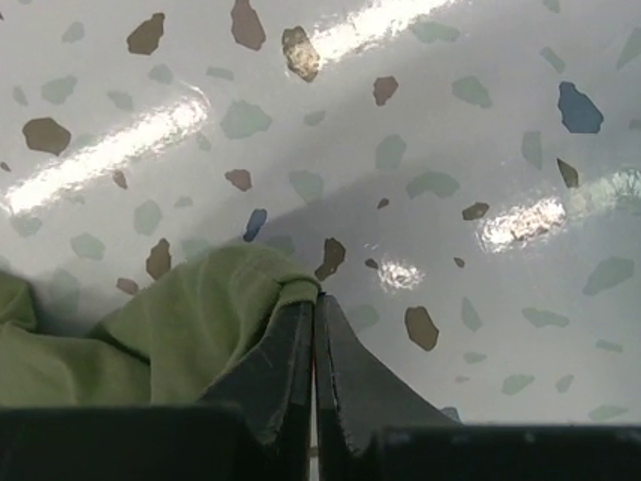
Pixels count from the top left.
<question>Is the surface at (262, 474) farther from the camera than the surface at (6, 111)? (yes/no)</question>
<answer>no</answer>
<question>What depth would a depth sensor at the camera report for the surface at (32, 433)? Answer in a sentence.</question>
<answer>Looking through the camera, the surface at (32, 433) is about 0.033 metres away.</answer>
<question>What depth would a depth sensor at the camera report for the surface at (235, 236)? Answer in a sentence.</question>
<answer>The surface at (235, 236) appears at a camera distance of 0.244 metres.</answer>
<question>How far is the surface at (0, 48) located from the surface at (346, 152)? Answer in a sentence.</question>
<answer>Measured in 3D, the distance from the surface at (0, 48) to the surface at (346, 152) is 0.147 metres.</answer>
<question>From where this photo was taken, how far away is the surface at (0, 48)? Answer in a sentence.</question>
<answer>The depth of the surface at (0, 48) is 0.236 metres.</answer>
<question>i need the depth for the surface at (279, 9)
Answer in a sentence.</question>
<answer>The range from the camera to the surface at (279, 9) is 0.216 metres.</answer>
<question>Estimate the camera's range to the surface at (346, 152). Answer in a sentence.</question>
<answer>In this image, the depth of the surface at (346, 152) is roughly 0.228 metres.</answer>
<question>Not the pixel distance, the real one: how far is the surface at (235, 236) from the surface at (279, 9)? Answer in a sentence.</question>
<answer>The estimated distance from the surface at (279, 9) to the surface at (235, 236) is 0.090 metres.</answer>
